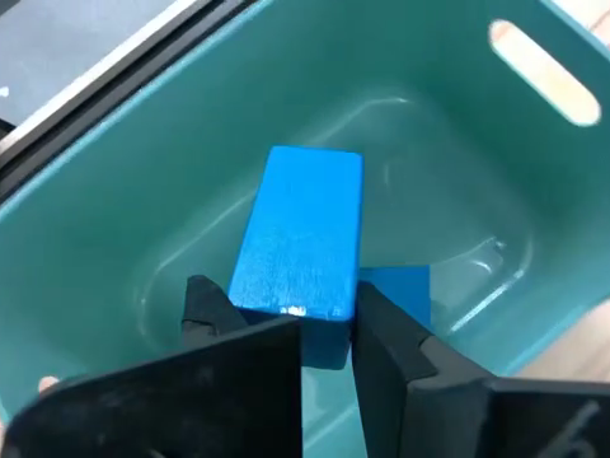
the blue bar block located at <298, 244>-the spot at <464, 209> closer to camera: the blue bar block located at <298, 244>
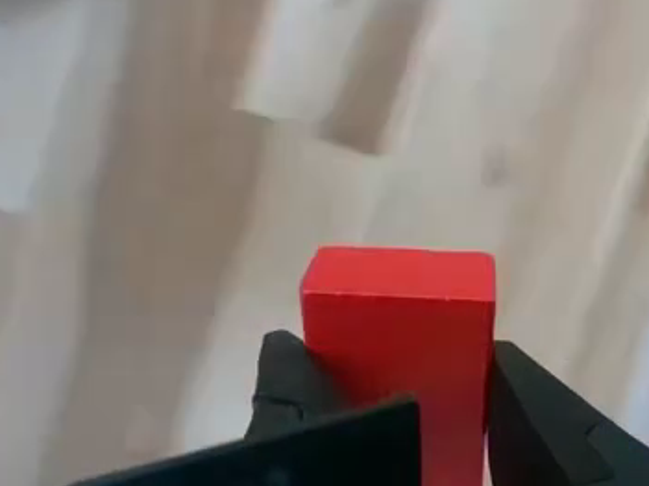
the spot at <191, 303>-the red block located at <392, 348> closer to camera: the red block located at <392, 348>
